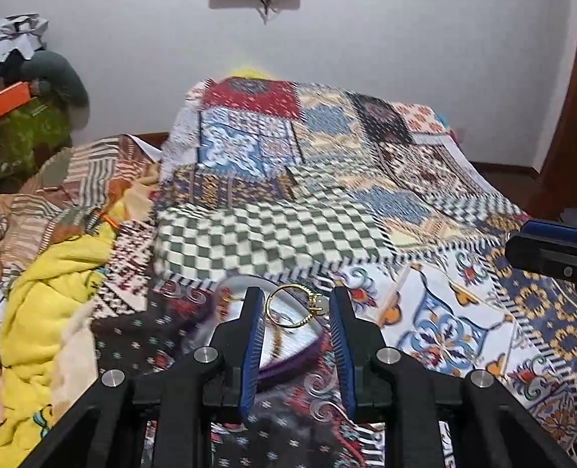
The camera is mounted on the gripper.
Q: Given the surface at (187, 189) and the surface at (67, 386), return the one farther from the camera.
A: surface at (187, 189)
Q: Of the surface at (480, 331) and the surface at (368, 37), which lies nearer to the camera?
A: surface at (480, 331)
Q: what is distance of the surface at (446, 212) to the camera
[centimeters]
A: 47.9
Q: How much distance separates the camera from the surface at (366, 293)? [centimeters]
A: 28.5
